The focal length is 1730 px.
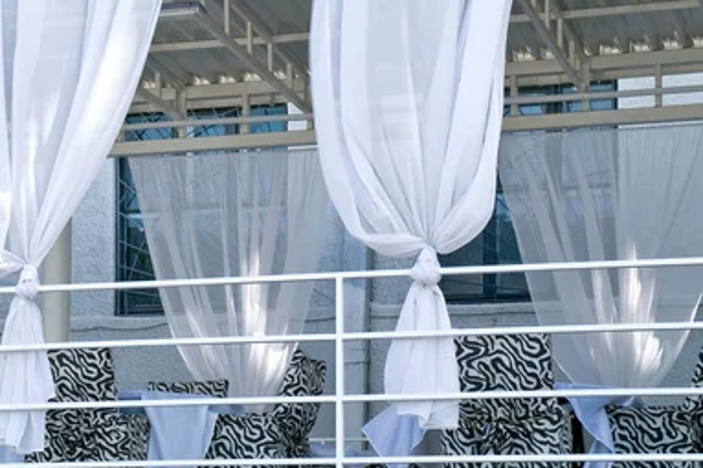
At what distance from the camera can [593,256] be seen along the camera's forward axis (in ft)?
33.1

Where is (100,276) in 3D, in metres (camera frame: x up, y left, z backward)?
(-0.32, 1.89, -12.95)

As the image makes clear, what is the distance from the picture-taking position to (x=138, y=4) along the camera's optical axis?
5.95 metres

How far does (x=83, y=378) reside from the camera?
6.12 m

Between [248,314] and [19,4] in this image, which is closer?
[19,4]

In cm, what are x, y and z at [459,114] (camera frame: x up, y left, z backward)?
(38, -34, -553)

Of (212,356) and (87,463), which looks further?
(212,356)

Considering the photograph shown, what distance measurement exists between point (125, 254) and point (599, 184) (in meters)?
4.27

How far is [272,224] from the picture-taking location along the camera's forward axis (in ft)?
35.6

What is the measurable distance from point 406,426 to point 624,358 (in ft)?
11.8

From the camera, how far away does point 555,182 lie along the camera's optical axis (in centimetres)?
1035

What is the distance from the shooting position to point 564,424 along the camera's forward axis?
19.2 feet

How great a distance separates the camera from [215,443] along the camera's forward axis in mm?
6404

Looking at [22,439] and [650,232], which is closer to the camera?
[22,439]

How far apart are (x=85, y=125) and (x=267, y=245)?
4.94 metres

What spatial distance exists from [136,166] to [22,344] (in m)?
5.51

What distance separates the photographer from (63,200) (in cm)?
588

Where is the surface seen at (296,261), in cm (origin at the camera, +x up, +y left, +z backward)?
(-17, 34, -1065)

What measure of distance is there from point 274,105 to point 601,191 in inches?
114

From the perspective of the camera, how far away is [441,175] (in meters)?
5.51

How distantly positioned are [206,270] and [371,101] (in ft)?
17.6
